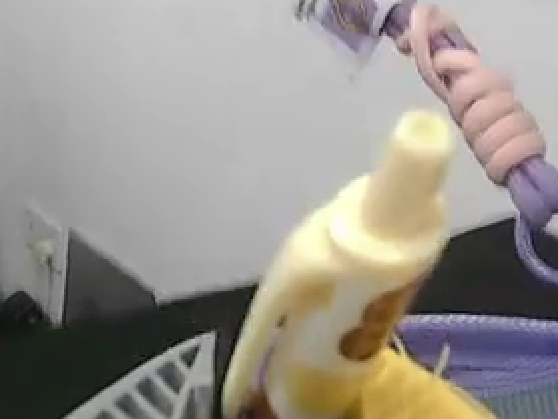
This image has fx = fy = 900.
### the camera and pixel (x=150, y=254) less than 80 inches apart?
yes

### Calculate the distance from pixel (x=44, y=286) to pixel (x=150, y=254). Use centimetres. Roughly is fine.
~38 centimetres

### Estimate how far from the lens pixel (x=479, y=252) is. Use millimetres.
~730 millimetres

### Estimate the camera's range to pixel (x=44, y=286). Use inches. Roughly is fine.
~66 inches

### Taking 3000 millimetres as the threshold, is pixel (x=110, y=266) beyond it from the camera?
no

